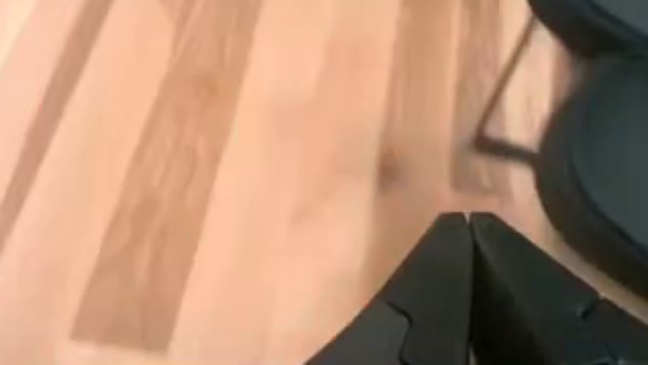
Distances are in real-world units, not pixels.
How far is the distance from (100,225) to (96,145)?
0.047 m

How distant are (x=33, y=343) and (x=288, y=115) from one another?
172 mm

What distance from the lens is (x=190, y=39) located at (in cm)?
41.1

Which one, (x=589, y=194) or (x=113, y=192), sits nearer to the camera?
(x=589, y=194)

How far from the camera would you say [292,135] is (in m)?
0.389

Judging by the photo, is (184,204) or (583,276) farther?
(184,204)

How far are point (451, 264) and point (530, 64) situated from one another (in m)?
0.378

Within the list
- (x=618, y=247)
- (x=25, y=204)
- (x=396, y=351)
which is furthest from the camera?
(x=25, y=204)

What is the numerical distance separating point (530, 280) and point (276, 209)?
0.294 meters

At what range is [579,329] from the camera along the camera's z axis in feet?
0.214

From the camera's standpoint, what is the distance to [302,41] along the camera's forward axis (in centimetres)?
41.9

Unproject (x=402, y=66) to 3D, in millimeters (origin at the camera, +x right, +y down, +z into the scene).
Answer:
(51, -75, 418)

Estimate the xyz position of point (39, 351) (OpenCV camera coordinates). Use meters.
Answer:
(-0.128, 0.076, 0.326)

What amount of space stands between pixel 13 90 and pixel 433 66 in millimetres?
245

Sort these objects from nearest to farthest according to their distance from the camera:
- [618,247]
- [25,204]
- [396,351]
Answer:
[396,351] → [618,247] → [25,204]

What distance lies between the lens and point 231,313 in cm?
34.1

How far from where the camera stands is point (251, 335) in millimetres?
337

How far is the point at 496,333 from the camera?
0.083 metres

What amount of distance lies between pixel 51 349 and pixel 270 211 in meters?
0.120

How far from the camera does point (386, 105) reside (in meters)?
0.405

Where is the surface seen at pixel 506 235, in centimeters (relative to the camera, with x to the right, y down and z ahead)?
(2.6, 0.8, 9.4)

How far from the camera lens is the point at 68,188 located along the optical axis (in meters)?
0.362
